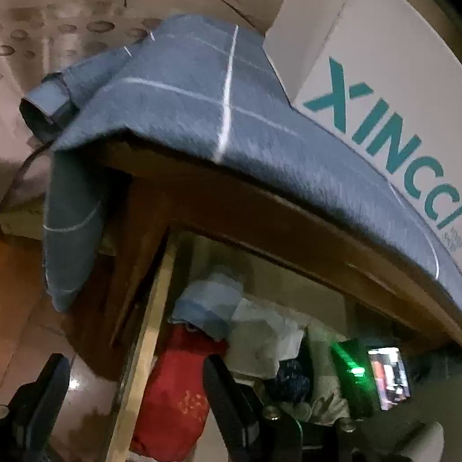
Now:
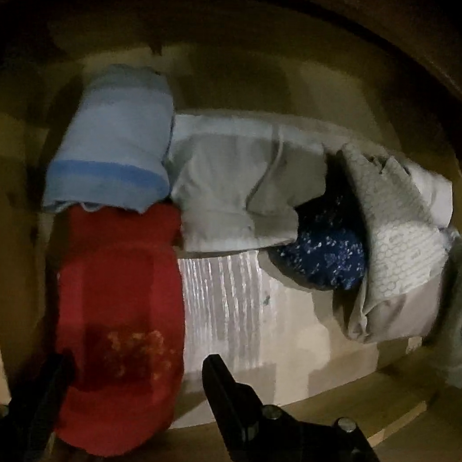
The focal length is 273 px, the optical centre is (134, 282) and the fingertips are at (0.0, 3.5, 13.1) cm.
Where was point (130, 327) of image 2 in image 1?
[195, 391]
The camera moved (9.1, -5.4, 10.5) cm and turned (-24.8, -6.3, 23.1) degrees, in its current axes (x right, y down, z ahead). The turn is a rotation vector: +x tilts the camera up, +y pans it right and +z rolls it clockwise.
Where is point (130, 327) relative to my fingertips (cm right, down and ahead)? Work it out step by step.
Same point in image 1: (195, 391)
Lens distortion: too large to triangulate
Depth by eye ≈ 10.9 cm
Right of the camera = (x - centre x) × depth / focal length = (130 - 134) × 10.9 / 273 = -0.2 cm
Down from the camera = (y - centre y) × depth / focal length = (327 - 282) × 10.9 / 273 = 1.8 cm
From the fingertips = (right, down, depth) - fingertips = (-0.2, 1.8, 10.9) - (0.0, 3.5, 13.1) = (-0.2, -1.7, -2.2) cm
If I closed now, would that point be between the fingertips? no
